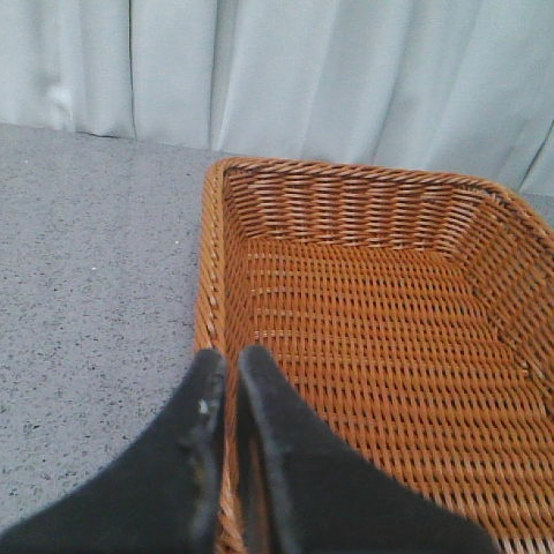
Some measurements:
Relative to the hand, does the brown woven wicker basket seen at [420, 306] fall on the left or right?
Right.
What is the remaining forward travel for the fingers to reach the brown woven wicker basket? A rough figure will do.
26 cm.
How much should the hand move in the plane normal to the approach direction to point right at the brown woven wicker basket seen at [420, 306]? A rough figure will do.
Right by 14 cm, down by 10 cm.
